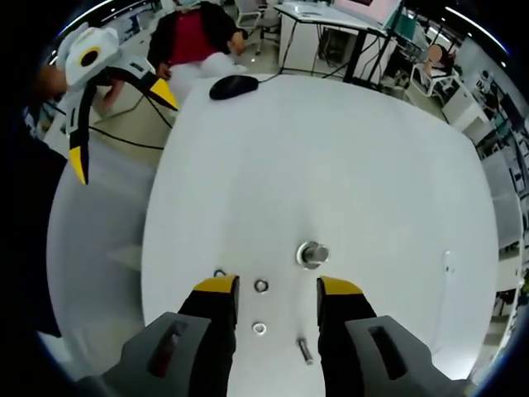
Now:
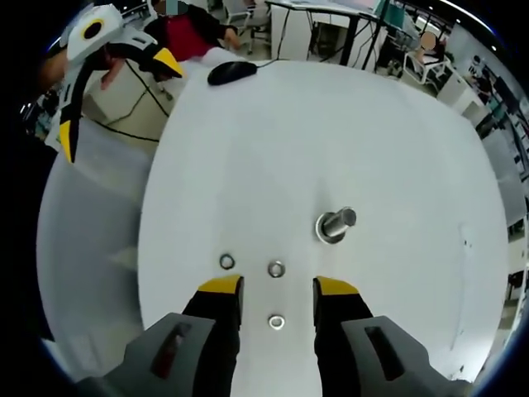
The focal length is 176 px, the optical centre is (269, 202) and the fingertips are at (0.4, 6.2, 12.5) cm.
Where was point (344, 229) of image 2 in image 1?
[318, 262]
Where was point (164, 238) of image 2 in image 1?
[165, 248]
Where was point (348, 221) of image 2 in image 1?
[321, 257]
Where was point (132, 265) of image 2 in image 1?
[136, 265]
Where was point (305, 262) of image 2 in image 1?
[286, 282]
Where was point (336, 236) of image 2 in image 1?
[314, 264]
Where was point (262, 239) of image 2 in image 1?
[250, 258]
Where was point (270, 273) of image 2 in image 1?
[256, 288]
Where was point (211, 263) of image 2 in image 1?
[206, 274]
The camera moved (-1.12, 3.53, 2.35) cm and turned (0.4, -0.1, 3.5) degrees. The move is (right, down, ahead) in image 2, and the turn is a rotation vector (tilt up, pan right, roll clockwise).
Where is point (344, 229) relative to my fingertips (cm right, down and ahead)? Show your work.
Match in image 1: (318, 262)
Lens distortion: too large to triangulate
Estimated depth ≈ 14.7 cm
Right of the camera ≈ 6.7 cm
Down from the camera ≈ 2.5 cm
Offset = (right, down, depth) − fingertips = (6.7, 2.5, 14.7) − (0.4, 6.2, 12.5) = (6.3, -3.7, 2.2) cm
Would closing now pinch that exact spot? no
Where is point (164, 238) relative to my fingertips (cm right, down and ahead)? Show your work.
Match in image 1: (165, 248)
Lens distortion: too large to triangulate
Estimated depth ≈ 19.7 cm
Right of the camera ≈ -13.9 cm
Down from the camera ≈ 4.8 cm
Offset = (right, down, depth) − fingertips = (-13.9, 4.8, 19.7) − (0.4, 6.2, 12.5) = (-14.3, -1.4, 7.2) cm
Would closing now pinch that exact spot? no
